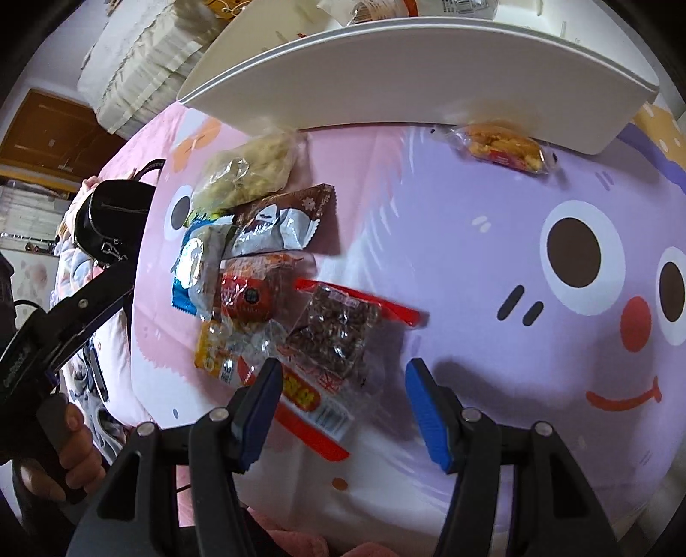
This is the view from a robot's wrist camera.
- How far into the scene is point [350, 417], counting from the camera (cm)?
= 11.6
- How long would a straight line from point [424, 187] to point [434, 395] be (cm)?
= 11.7
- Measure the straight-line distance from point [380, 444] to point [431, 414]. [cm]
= 8.2
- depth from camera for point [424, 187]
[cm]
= 14.3
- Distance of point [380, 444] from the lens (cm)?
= 14.4
